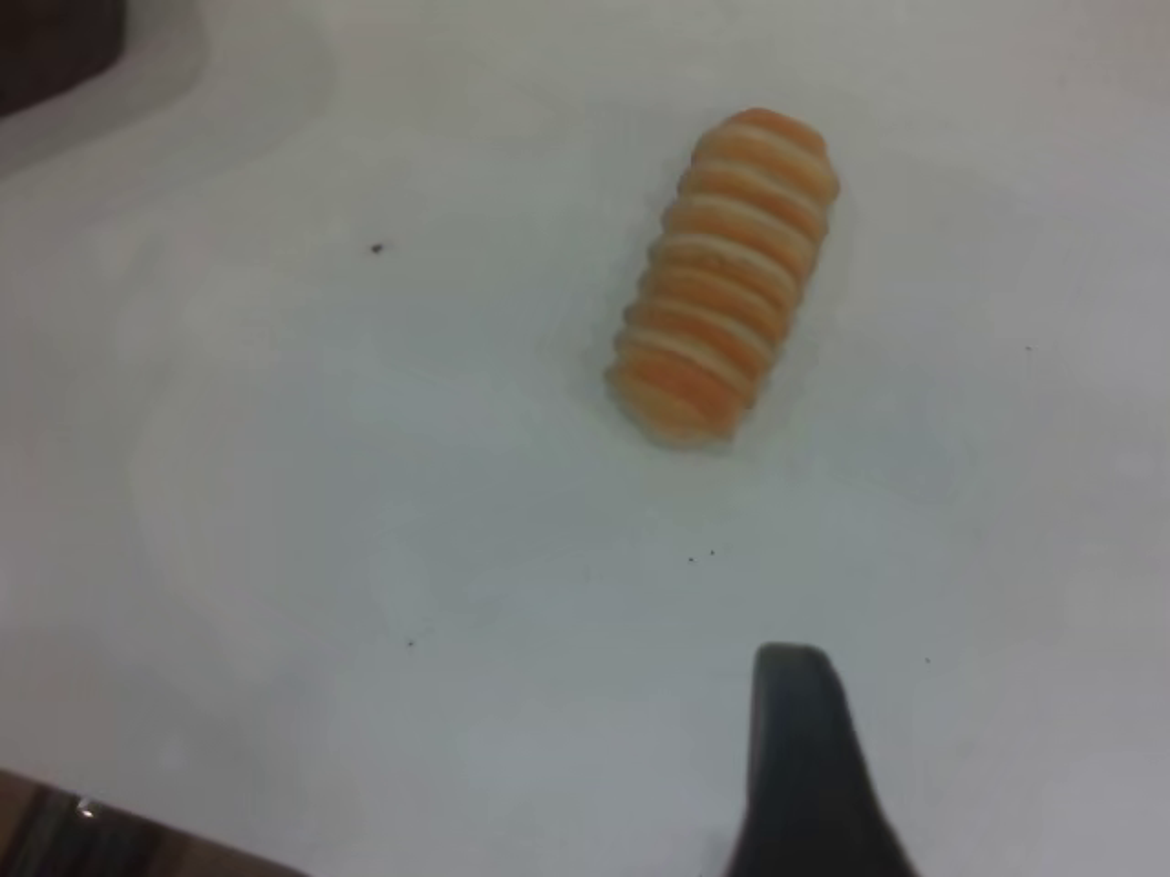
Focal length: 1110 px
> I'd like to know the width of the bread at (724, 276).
About 6 cm, judging by the image.
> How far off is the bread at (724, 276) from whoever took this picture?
I'd estimate 42 cm.
